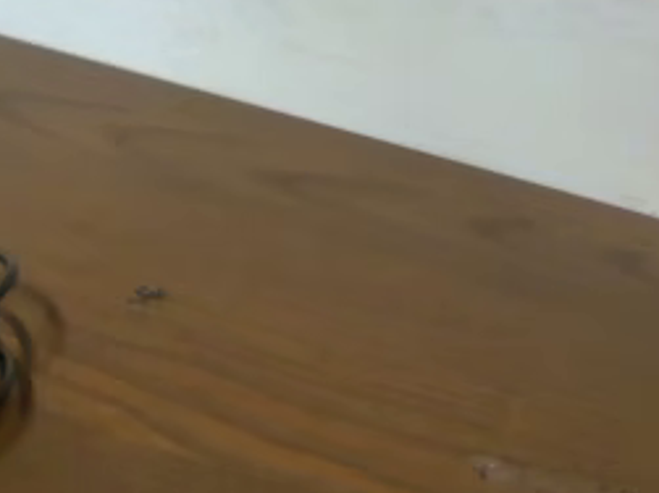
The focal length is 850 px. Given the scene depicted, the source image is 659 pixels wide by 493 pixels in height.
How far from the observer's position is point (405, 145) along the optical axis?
61.6 cm

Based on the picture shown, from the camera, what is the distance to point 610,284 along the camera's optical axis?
500 millimetres

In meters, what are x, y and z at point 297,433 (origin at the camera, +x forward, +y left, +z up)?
(0.346, 0.012, -0.076)

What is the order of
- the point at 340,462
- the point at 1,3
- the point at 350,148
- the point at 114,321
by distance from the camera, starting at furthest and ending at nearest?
the point at 1,3, the point at 350,148, the point at 114,321, the point at 340,462

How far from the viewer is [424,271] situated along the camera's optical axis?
0.473m

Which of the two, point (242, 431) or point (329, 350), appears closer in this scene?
point (242, 431)

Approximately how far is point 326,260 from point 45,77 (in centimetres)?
27.0

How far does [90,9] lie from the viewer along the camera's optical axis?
0.628m

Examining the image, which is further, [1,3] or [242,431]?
[1,3]

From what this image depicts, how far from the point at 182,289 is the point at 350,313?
0.273 feet

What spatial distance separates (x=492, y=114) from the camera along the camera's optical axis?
0.596 metres

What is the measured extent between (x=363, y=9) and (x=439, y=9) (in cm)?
5.2

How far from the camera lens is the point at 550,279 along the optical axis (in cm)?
49.3

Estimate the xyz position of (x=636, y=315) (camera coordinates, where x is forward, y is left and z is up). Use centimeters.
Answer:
(47.5, -17.4, -3.9)

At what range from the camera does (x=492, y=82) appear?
23.10 inches

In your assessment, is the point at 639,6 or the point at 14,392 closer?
the point at 14,392

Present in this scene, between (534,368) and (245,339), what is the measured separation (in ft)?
0.463

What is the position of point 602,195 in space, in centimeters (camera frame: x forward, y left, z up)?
(60.4, -19.6, 3.7)

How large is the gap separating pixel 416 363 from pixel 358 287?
6.3 cm

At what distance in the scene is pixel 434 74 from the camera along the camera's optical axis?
59.3 cm

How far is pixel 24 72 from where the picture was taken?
0.604 m

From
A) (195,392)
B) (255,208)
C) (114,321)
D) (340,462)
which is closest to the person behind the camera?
(340,462)

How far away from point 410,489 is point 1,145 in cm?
32.6
